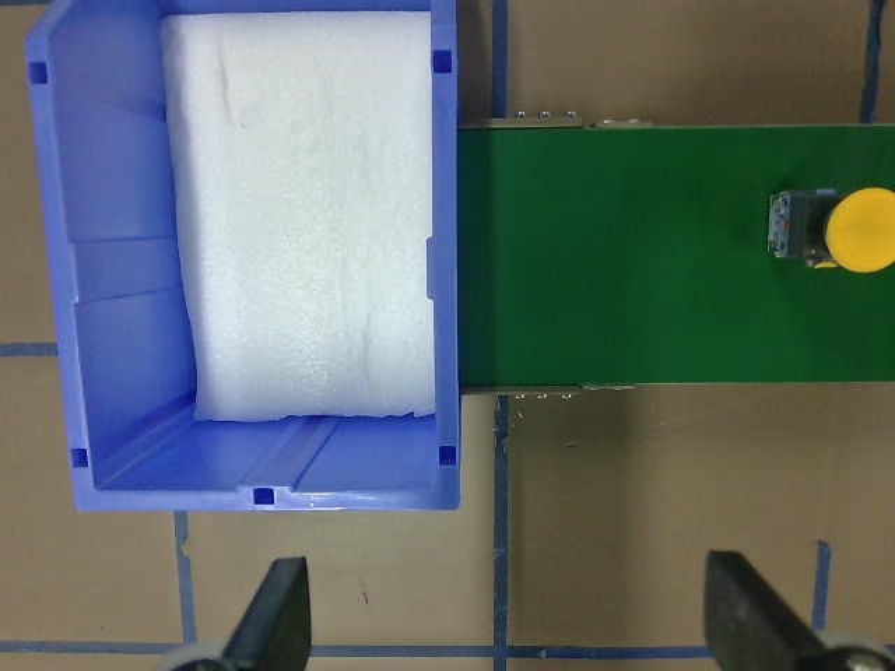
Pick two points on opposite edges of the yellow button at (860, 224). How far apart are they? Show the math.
Physical span: about 3.8 cm
Opposite edges: (860, 190), (860, 271)
Apparent span = 271 - 190 = 81 px
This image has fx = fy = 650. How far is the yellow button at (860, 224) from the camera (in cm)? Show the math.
Distance = focal length * physical span / apparent span = 650 * 3.8 / 81 = 30.5 cm
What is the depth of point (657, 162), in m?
0.367
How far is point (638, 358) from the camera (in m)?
0.384
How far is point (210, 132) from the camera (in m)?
0.409
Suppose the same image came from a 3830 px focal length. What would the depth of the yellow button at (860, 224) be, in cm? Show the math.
Distance = focal length * physical span / apparent span = 3830 * 3.8 / 81 = 179.7 cm
